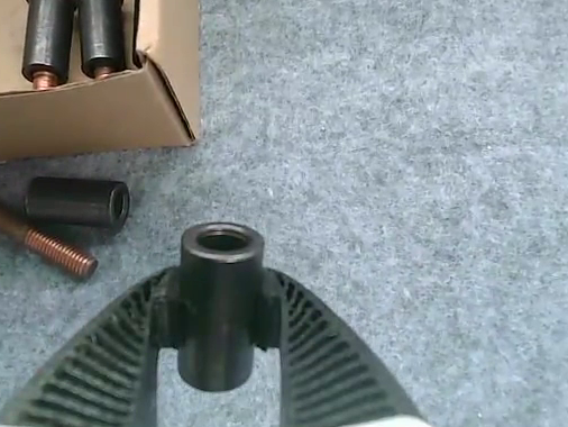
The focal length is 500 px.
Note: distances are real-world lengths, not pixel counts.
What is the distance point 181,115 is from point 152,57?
0.039 m

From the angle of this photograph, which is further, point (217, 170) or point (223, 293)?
point (217, 170)

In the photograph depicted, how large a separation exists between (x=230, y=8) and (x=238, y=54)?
0.025m

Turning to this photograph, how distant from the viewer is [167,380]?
0.184 m

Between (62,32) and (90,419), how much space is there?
6.99 inches

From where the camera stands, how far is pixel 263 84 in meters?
0.216

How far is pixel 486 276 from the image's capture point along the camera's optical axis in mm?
188

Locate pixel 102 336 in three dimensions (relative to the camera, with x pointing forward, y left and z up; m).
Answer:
(0.098, 0.035, -0.023)

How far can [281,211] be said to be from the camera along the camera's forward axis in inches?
7.86

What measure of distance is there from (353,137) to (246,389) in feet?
0.344

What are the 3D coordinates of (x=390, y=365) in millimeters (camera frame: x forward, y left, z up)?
(182, -37, -54)

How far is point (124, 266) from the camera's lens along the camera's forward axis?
197 mm

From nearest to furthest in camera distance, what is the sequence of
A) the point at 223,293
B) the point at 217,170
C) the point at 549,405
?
the point at 223,293
the point at 549,405
the point at 217,170

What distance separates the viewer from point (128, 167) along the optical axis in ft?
0.684

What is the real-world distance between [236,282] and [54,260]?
0.372ft

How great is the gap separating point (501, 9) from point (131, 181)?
17.4 centimetres

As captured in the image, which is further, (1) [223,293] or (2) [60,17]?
(2) [60,17]

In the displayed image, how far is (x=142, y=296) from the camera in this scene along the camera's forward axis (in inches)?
4.37

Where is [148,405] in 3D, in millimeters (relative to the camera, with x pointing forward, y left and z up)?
(91, 24, -34)

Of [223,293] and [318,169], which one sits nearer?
[223,293]

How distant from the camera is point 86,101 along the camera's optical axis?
15.9 centimetres

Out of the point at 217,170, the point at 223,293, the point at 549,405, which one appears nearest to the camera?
the point at 223,293

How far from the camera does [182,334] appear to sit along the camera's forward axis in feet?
0.379
